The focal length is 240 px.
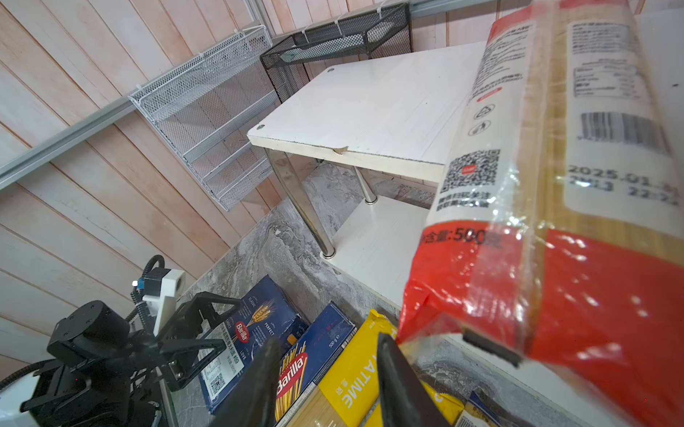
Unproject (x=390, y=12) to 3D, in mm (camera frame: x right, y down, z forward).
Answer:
(73, -287, 372)

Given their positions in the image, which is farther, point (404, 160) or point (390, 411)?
point (404, 160)

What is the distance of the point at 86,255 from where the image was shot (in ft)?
1.823

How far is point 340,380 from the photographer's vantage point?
39.1cm

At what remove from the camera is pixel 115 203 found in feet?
1.859

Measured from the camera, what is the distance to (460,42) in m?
0.426

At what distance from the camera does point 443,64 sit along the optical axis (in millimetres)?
267

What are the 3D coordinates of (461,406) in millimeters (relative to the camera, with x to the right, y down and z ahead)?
(159, 243, 342)

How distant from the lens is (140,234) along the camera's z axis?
2.042 ft

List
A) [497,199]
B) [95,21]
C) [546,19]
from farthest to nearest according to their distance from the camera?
1. [95,21]
2. [546,19]
3. [497,199]

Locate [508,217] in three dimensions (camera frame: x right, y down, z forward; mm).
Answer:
(59, 1, 92)

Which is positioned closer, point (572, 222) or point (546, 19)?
point (572, 222)

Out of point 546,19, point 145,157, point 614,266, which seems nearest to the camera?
point 614,266

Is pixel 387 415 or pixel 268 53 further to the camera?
pixel 268 53

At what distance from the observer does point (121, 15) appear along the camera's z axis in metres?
0.480

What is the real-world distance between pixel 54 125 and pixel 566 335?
0.789 metres

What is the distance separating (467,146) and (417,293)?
7.7 cm

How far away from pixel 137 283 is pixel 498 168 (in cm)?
46.0

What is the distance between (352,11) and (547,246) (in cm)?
59.2

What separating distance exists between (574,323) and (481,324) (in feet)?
0.072

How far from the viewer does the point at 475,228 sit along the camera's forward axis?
94mm

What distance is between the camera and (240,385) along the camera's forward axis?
72mm

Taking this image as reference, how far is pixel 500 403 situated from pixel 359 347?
0.654 ft
